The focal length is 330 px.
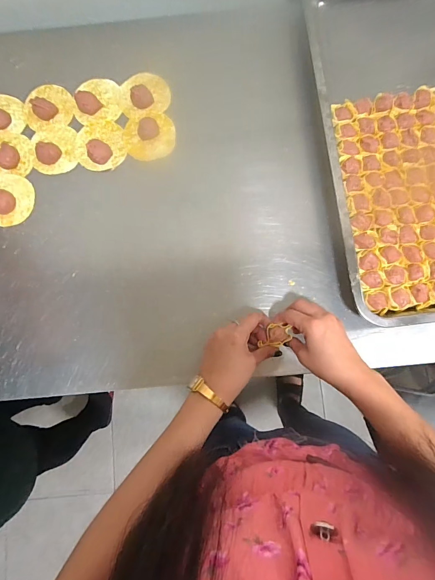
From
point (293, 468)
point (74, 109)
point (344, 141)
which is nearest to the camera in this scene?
point (293, 468)

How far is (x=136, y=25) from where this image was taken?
1.866ft

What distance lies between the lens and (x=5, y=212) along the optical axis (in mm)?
501

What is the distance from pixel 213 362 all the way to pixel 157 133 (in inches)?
14.42

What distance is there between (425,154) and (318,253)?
20.4 centimetres

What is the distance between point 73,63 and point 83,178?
21.6 centimetres

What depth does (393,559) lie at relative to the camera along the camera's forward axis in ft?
0.591

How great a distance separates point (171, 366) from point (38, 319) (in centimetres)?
21.3

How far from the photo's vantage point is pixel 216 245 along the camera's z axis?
1.621ft

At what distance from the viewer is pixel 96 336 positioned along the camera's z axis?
0.488m

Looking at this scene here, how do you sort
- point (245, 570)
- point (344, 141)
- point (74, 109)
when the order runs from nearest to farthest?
point (245, 570) → point (344, 141) → point (74, 109)

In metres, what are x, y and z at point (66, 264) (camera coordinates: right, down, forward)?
(-0.231, -0.039, 0.503)

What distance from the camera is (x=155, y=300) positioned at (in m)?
0.491

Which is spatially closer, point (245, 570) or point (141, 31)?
point (245, 570)

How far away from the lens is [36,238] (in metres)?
0.508

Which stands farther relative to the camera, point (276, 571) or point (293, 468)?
point (293, 468)

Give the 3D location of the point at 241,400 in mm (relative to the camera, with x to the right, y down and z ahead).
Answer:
(91, 415, 1239)

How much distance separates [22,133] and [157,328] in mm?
383

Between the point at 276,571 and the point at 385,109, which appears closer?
the point at 276,571

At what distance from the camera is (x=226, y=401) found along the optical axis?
395 millimetres

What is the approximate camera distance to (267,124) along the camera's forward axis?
58.3cm

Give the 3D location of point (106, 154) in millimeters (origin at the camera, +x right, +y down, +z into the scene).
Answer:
(-171, -208, 505)

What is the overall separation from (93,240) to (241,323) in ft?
0.861
